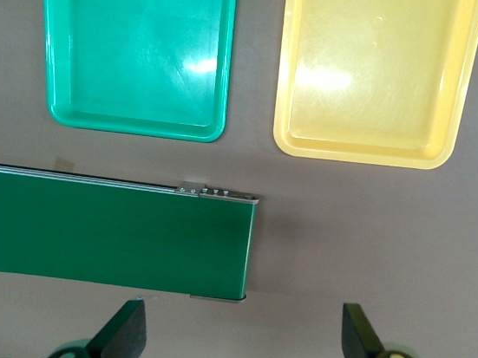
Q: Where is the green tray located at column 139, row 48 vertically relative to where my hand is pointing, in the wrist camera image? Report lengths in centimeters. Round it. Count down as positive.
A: -22
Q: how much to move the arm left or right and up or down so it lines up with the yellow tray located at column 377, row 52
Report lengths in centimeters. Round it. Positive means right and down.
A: 17, -22
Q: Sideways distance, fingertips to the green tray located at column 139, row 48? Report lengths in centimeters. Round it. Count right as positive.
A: -17
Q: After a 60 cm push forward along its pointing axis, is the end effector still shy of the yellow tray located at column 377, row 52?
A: No.
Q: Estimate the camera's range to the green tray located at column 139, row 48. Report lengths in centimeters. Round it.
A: 48
